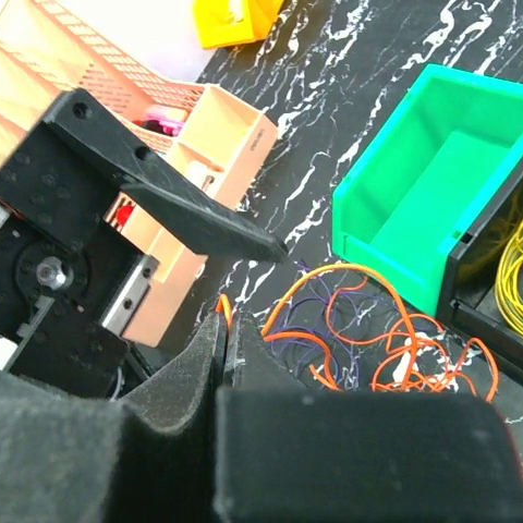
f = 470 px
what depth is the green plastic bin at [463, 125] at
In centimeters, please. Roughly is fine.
Around 44 cm

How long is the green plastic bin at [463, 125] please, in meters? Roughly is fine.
Around 0.17 m

